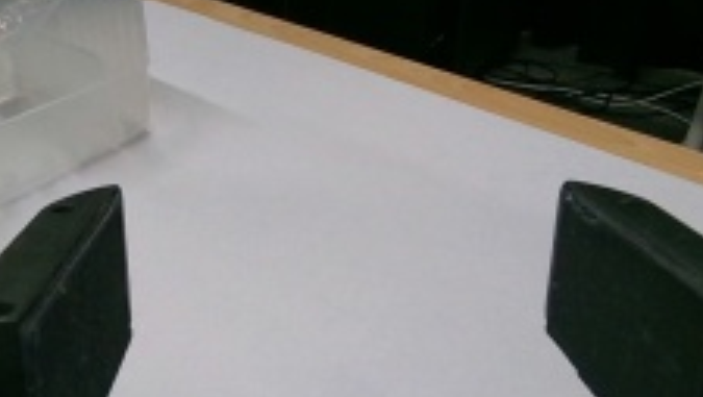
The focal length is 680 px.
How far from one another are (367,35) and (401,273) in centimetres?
160.3

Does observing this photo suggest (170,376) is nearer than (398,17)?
Yes

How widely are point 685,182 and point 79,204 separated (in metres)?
0.397

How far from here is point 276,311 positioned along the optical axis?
0.313 m

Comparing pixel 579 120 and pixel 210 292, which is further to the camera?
pixel 579 120

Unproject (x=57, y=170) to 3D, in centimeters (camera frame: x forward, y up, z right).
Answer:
(39.0, 1.7, -17.5)

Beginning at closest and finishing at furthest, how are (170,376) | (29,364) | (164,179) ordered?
(29,364), (170,376), (164,179)

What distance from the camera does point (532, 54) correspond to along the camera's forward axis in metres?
2.263

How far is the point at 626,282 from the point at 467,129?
0.378m

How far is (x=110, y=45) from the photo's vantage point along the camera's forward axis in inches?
17.19

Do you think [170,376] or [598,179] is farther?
[598,179]

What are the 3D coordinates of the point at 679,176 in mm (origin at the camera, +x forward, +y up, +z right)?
(419, 13, 191)

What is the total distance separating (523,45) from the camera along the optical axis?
2.311 meters

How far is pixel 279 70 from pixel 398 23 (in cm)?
132.4

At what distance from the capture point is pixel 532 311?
321 mm

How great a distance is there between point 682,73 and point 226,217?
6.733ft

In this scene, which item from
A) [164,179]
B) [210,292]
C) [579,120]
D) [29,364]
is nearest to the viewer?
[29,364]

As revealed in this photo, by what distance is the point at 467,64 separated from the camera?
6.240ft

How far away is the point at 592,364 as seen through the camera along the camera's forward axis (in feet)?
0.312

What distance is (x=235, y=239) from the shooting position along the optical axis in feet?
1.164

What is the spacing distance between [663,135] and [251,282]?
1.749m

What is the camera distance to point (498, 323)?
12.36 inches

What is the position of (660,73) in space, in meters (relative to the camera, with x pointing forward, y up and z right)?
(2.131, 0.378, 0.922)
